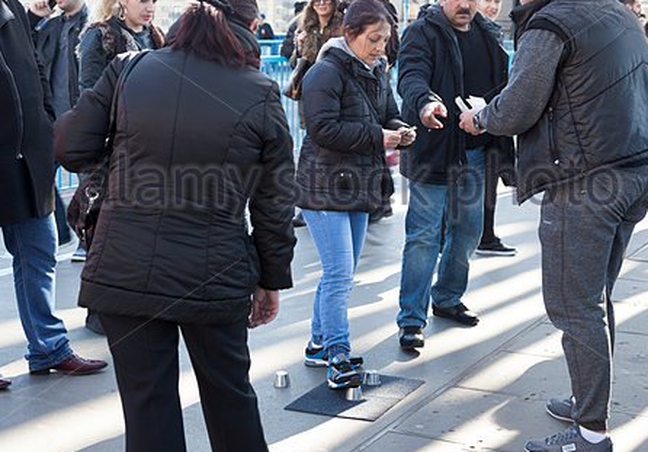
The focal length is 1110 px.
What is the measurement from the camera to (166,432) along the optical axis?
3.49 metres

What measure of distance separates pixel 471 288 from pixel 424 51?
6.31ft

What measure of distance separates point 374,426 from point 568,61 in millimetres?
1725

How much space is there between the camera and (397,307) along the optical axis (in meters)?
6.72

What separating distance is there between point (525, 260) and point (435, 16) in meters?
2.68

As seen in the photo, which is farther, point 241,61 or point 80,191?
point 80,191

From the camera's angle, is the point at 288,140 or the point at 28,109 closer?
the point at 288,140

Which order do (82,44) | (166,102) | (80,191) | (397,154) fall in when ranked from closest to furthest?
(166,102), (80,191), (82,44), (397,154)

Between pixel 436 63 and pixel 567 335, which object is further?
pixel 436 63

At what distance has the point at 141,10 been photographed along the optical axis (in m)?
6.25

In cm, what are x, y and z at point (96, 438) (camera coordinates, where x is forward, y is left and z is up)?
(458, 93, -87)

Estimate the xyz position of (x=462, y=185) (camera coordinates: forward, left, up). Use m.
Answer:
(5.98, -0.75, 0.22)

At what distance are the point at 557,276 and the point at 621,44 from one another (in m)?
0.94

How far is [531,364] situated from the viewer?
5.64m

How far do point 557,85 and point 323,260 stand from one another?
153 cm

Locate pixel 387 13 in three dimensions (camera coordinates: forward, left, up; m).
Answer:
(5.10, -0.29, 0.98)

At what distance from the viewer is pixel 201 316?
3375 mm

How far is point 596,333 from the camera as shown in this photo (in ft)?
14.3

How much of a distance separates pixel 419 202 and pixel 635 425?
5.65 feet

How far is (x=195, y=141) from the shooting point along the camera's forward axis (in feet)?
10.9

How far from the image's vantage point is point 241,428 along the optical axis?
3535 millimetres

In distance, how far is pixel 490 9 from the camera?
819cm

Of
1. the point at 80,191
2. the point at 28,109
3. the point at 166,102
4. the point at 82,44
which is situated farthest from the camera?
the point at 82,44
